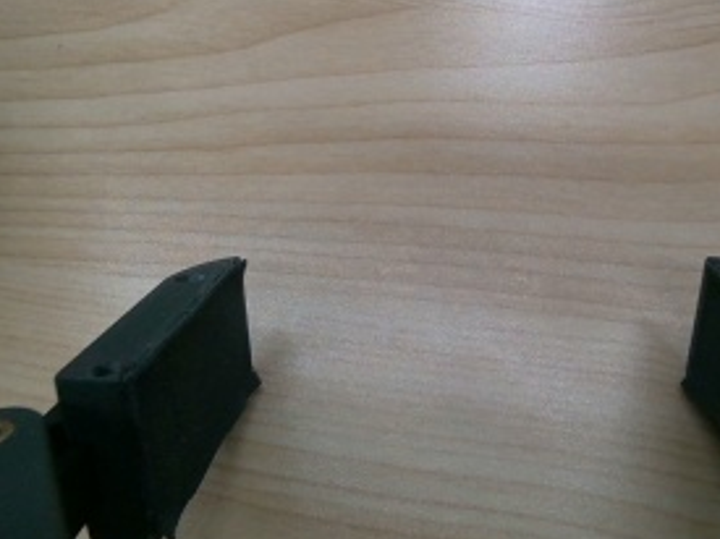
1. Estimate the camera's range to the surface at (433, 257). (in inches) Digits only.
4.6
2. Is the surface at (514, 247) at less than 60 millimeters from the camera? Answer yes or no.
No
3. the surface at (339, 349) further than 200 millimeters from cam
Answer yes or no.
No
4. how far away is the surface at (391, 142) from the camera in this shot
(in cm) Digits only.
13.0
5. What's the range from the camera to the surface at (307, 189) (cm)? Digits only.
12.7
